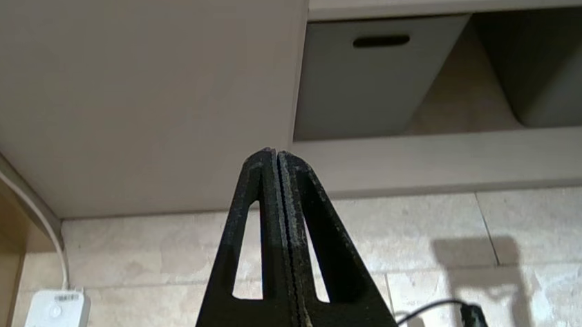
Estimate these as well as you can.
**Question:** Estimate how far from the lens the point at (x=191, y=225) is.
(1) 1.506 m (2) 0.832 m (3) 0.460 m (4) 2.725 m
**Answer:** 2

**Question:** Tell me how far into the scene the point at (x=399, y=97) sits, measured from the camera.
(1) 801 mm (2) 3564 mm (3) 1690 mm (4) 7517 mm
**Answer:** 1

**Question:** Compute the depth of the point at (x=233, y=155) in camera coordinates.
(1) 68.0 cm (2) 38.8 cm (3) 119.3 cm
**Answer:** 1

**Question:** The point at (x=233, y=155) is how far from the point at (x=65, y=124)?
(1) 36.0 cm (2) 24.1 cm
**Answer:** 2

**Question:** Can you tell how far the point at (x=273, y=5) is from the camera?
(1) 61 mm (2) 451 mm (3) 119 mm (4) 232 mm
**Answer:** 2

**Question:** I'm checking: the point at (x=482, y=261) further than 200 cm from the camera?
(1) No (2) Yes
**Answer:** 1

